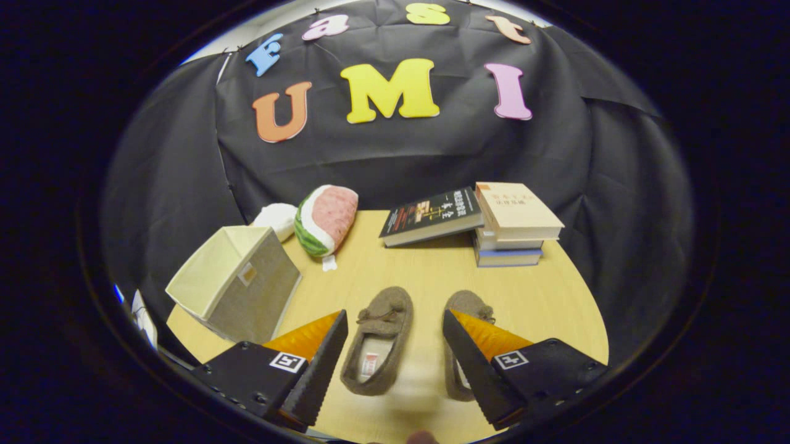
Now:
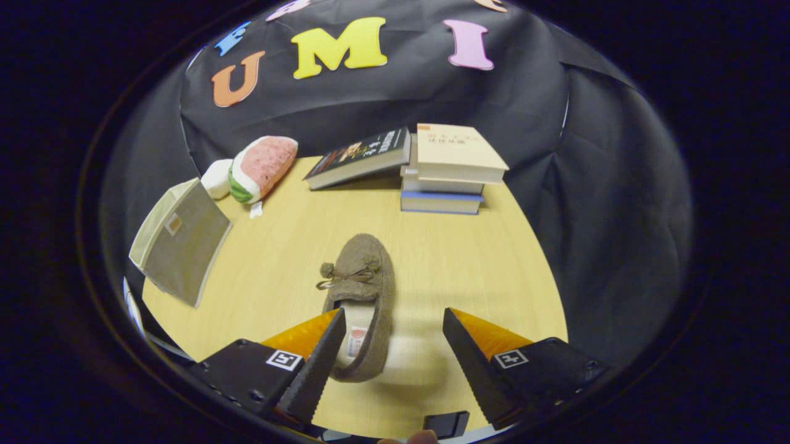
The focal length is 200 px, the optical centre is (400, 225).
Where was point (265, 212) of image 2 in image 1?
[339, 266]
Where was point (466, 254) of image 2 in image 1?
[535, 300]
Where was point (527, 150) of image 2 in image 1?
[562, 196]
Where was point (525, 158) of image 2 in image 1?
[560, 203]
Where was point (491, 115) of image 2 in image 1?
[532, 166]
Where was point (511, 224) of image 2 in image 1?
[562, 270]
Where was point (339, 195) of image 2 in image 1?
[416, 253]
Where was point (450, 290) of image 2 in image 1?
[530, 328]
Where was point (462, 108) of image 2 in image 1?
[505, 159]
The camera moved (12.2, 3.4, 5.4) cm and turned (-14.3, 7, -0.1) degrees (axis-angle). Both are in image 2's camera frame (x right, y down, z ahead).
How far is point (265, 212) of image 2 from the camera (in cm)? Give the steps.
Match in image 1: (339, 266)
Lens distortion: too large to triangulate
Depth by eye ≈ 40.5 cm
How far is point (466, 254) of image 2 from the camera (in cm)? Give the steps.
Match in image 1: (535, 300)
Lens distortion: too large to triangulate
Depth by eye ≈ 31.0 cm
